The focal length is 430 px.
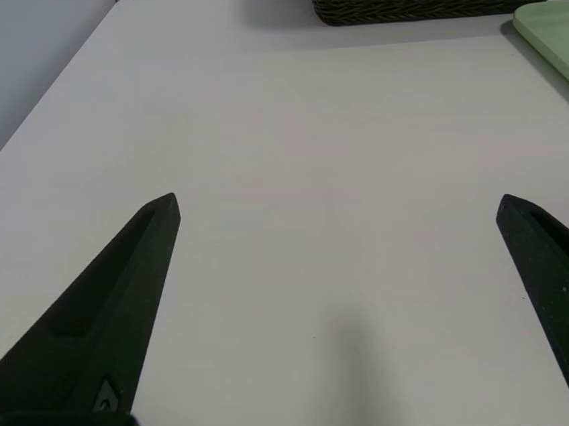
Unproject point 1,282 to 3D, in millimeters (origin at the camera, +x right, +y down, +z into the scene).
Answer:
(-155, 39, 243)

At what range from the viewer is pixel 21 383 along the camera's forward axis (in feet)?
0.22

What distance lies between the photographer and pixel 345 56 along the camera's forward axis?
0.39 meters

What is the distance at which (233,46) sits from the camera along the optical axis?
43.2 centimetres

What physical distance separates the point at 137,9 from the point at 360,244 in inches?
18.08

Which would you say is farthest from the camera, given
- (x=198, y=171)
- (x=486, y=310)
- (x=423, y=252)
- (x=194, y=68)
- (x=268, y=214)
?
(x=194, y=68)

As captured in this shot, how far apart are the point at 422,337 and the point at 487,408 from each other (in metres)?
0.04

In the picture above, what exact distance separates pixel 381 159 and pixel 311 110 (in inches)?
3.16

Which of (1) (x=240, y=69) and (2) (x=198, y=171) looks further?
(1) (x=240, y=69)

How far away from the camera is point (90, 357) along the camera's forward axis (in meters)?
0.07

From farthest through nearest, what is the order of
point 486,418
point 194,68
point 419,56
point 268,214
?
point 194,68 → point 419,56 → point 268,214 → point 486,418

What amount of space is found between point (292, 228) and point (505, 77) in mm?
228

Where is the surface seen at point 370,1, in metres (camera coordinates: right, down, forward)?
(0.084, -0.205, 0.416)

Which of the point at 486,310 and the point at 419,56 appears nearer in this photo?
the point at 486,310

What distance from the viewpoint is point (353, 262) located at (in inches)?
8.84

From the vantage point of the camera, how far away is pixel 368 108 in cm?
32.6

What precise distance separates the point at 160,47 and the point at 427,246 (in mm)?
354

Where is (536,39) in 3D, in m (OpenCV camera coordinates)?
(0.215, -0.149, 0.358)

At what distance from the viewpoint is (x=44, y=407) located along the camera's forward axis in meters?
0.06

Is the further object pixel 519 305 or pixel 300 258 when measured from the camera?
pixel 300 258

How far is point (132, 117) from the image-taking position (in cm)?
35.5

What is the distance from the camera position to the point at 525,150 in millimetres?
272

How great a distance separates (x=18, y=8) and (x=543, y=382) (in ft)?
1.58
